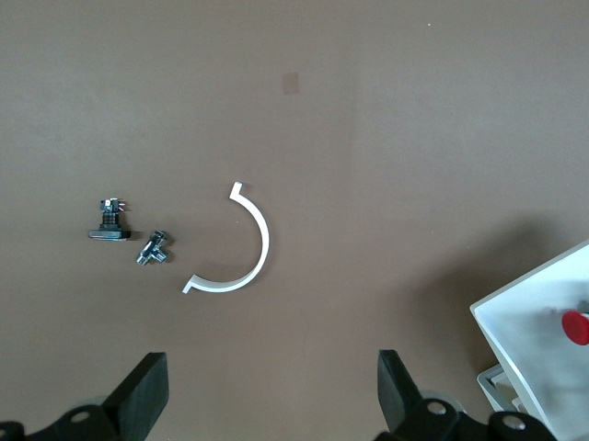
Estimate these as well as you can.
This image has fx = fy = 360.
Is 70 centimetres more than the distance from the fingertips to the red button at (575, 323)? Yes.
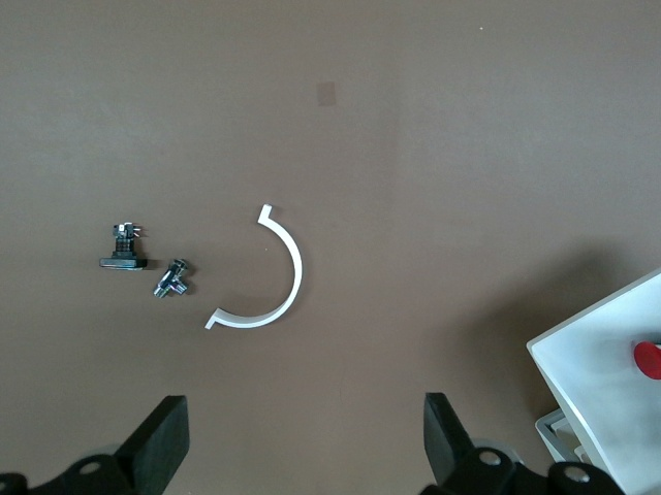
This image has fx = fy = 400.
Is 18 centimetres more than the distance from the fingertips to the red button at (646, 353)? No.
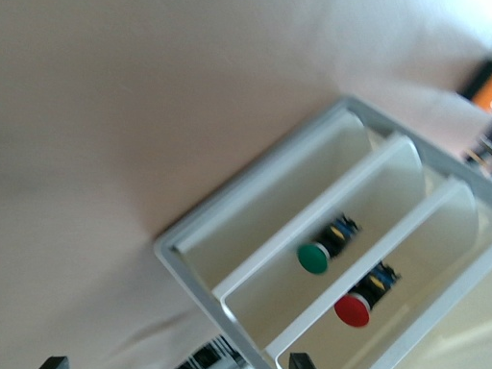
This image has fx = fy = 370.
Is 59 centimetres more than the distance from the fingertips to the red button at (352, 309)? Yes.
